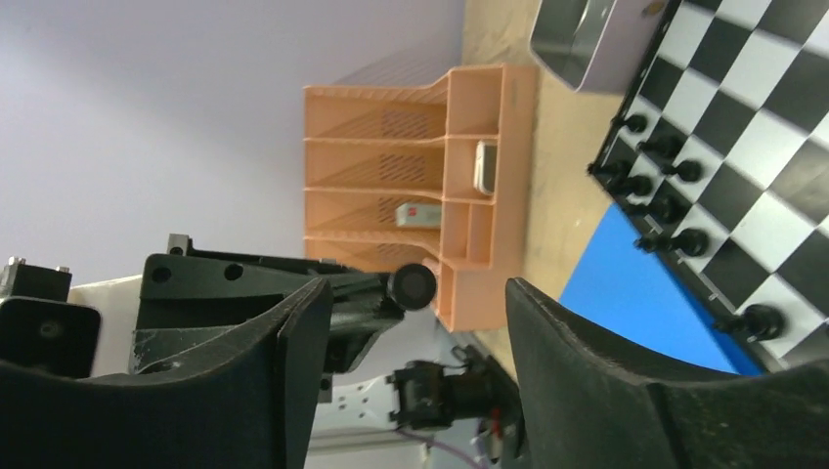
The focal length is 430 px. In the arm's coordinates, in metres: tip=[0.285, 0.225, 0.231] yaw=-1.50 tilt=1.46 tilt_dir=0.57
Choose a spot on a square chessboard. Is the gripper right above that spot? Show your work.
Square chessboard: pixel (709, 166)
Where the gripper would land: (429, 284)
Offset right in the image ≈ -0.054 m, ignoring height (the point only appears right of the landing spot because of the viewpoint)
Offset up in the image ≈ 0.078 m
Image right, in the arm's axes = (cos(yaw), sin(yaw)) = (cos(-1.50), sin(-1.50)) = (0.071, -0.997)
Image up, in the arm's axes = (-sin(yaw), cos(yaw)) = (0.997, 0.071)
Move = offset right × image right + offset up × image up = -0.054 × (0.071, -0.997) + 0.078 × (0.997, 0.071) = (0.074, 0.059) m
New position = tip + move = (0.285, 0.225) + (0.074, 0.059) = (0.359, 0.284) m
Length of the move = √(0.074² + 0.059²) = 0.095 m
Lined up (within 0.02 m)? 0.095 ≥ 0.02, so no
